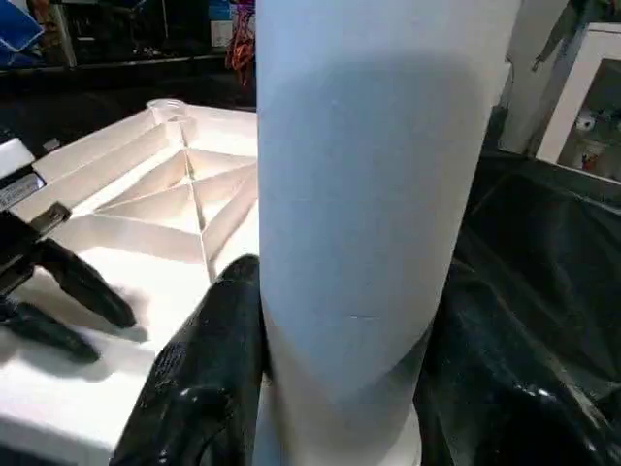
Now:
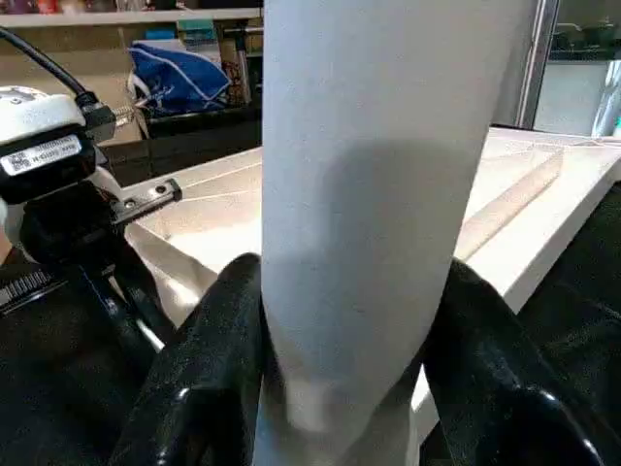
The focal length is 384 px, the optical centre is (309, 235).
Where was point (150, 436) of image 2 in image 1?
on the gripper
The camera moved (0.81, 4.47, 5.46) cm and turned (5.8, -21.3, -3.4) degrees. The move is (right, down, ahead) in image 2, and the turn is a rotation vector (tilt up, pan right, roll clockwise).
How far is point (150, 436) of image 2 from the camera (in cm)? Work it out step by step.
In image 1: it moves with the camera, so can't triangulate
Estimated depth ≈ 4.6 cm
